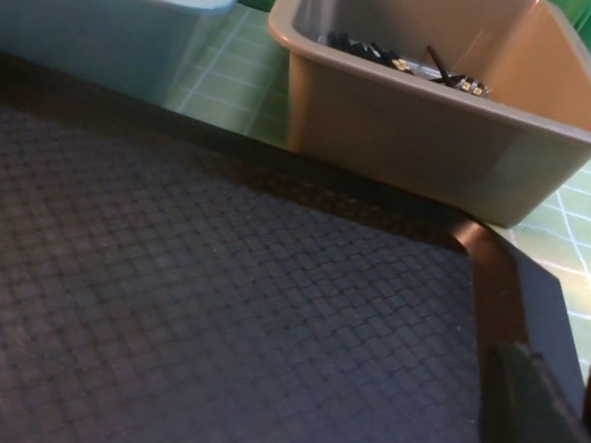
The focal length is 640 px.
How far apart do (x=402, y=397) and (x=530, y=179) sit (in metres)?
0.18

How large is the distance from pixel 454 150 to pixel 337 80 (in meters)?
0.08

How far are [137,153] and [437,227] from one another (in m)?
0.18

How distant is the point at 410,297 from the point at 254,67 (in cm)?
26.5

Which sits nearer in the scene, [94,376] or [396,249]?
[94,376]

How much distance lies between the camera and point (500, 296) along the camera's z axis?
0.32m

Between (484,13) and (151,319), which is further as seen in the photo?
(484,13)

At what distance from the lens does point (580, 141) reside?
34.6 cm

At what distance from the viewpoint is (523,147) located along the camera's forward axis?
1.198 ft

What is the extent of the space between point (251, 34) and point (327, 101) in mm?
240

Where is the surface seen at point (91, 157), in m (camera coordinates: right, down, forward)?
(-0.115, -0.036, 0.371)

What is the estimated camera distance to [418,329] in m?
0.31

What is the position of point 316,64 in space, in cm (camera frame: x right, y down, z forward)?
(1.1, -8.4, 34.5)

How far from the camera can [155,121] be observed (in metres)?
0.40

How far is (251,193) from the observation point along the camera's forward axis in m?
0.38

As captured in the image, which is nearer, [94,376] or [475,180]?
[94,376]

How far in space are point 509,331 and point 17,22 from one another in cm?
31.4

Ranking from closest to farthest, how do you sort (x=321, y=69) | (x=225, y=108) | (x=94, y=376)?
(x=94, y=376) < (x=321, y=69) < (x=225, y=108)

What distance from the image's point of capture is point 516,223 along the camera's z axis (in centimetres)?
42.0

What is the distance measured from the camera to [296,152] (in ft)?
1.33

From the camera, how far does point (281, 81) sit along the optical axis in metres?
0.51

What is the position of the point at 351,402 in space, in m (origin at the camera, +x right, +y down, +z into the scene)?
(0.024, 0.076, 0.271)

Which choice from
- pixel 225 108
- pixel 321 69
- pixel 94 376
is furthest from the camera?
pixel 225 108
